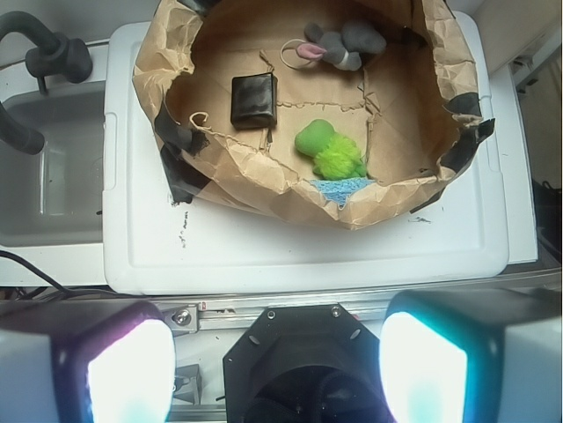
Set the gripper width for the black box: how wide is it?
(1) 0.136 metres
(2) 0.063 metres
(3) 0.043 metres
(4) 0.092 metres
3
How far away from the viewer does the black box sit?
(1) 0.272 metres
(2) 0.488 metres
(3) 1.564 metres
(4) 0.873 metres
1
